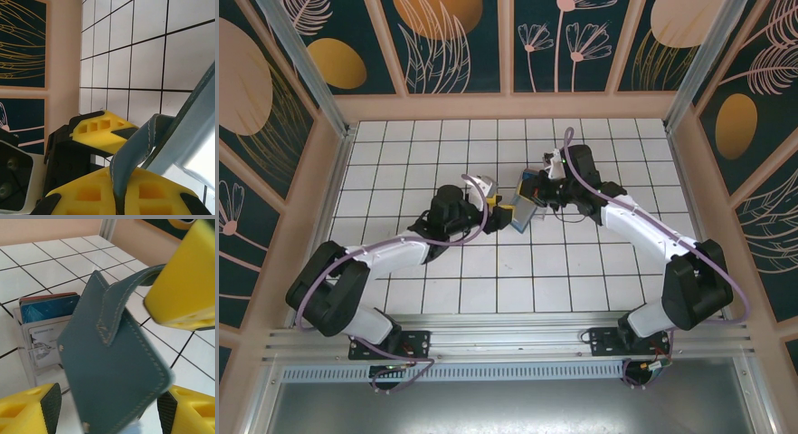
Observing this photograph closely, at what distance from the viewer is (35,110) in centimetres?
67.1

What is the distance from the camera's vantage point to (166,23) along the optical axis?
1.023 ft

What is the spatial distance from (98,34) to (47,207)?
54.5cm

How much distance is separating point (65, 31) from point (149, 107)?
51.5cm

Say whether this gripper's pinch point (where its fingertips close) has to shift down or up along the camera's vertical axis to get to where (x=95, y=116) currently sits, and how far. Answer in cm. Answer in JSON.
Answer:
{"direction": "up", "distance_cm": 2.7}

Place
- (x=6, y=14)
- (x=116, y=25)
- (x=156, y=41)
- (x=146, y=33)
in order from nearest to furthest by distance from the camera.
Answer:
(x=156, y=41), (x=146, y=33), (x=116, y=25), (x=6, y=14)

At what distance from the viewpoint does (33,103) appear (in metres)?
0.67

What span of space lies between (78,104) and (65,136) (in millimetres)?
579

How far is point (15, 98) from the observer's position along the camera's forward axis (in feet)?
2.09

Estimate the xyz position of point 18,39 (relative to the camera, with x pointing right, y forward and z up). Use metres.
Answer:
(-0.309, 0.624, 0.235)

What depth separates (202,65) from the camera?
0.26 m

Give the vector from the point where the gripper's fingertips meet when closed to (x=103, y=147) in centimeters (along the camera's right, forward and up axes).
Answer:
(-1.1, 8.5, -0.4)

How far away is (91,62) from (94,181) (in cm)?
53.8

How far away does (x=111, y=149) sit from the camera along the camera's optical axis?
7.12 inches

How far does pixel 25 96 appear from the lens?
0.65 metres

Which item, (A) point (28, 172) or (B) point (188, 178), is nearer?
(A) point (28, 172)

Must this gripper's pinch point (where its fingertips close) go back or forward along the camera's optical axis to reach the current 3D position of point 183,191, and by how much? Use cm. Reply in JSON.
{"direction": "back", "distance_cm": 3.1}

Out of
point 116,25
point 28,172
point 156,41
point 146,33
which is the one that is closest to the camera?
point 28,172

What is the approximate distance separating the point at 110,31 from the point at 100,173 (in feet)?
1.52

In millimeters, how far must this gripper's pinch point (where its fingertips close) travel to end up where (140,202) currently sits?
36

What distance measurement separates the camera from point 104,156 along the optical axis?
0.20 metres

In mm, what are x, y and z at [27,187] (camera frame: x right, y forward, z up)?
(-65, 145, -65)

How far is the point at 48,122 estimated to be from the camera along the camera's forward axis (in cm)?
69.7

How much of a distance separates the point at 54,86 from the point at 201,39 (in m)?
0.56

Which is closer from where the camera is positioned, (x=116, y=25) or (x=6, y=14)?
(x=116, y=25)

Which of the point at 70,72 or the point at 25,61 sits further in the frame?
the point at 70,72

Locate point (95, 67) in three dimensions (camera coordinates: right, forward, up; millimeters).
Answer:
(-37, 557, 125)
